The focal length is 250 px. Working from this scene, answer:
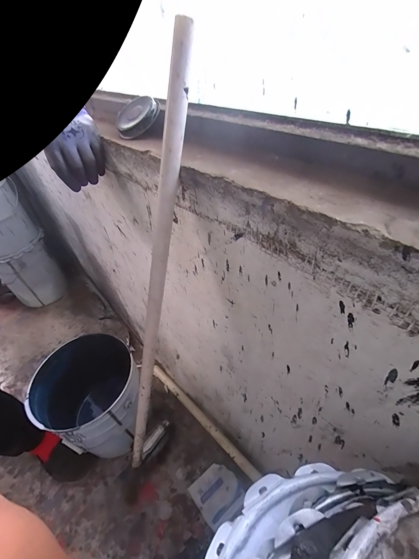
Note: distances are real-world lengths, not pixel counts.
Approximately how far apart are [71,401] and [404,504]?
1.011 m

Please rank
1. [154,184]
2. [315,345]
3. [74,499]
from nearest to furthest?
[315,345] → [154,184] → [74,499]

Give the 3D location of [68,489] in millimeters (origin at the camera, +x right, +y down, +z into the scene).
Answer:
(-456, 679, 802)

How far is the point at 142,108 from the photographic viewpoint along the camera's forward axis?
420mm

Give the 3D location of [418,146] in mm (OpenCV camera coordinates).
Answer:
(196, -125, 233)

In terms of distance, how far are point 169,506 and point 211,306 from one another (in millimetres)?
731

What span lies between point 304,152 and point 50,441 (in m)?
1.155

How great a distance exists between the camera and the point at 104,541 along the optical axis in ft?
2.389

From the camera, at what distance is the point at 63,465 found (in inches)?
33.40

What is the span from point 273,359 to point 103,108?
62.7 centimetres

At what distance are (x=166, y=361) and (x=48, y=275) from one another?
2.692ft

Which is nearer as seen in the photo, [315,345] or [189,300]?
[315,345]

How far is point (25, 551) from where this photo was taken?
284mm

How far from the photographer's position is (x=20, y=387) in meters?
1.089

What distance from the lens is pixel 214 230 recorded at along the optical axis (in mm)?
347

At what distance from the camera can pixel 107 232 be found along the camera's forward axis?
0.720m

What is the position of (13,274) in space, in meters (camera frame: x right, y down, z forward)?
(-0.950, -0.025, 1.204)

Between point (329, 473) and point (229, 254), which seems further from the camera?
point (229, 254)

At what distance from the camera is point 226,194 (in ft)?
0.969

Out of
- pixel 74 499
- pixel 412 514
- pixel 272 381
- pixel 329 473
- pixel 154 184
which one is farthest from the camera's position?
pixel 74 499

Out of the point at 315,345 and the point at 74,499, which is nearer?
the point at 315,345

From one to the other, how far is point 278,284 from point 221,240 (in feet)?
0.326

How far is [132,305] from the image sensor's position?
0.967 m
